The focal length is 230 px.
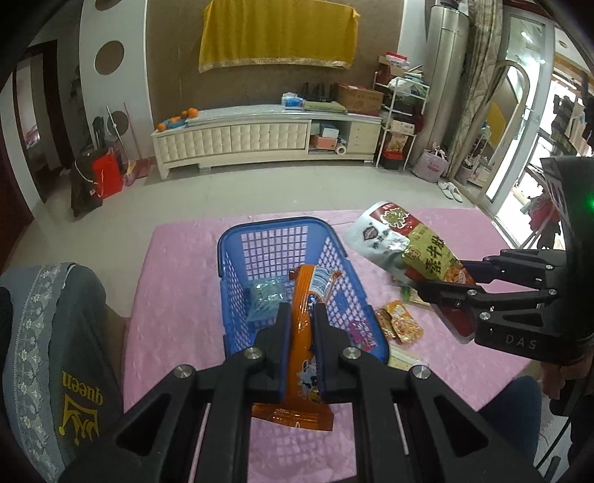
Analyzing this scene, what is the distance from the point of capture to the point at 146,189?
1.33 meters

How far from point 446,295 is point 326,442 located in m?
0.27

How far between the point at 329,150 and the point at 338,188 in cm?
39.6

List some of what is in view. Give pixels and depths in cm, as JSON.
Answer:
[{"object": "orange packet", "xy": [304, 334], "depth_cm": 9.8}, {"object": "blue grid-patterned basket", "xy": [237, 260], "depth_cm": 35.3}, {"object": "pink quilted cloth", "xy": [178, 282], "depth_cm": 38.9}]

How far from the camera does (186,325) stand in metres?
0.33

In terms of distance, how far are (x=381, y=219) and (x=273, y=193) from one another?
1242 mm

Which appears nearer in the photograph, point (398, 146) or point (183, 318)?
point (183, 318)

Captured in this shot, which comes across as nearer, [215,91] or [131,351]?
[131,351]

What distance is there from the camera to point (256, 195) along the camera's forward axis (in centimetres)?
132.4

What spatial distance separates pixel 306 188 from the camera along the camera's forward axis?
1.41m

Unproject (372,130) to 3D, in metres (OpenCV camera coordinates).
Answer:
(0.555, -0.924, 1.520)

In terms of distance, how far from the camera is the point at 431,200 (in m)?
1.51

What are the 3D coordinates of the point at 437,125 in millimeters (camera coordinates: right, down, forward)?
(1160, -1055, 1448)

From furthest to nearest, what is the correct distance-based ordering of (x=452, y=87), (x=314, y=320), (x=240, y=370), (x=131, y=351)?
(x=452, y=87)
(x=131, y=351)
(x=314, y=320)
(x=240, y=370)

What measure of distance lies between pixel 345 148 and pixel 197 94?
125.1 cm

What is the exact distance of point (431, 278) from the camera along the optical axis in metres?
0.14

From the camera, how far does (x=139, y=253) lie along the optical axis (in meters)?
0.96

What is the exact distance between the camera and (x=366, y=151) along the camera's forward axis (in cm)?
165.8
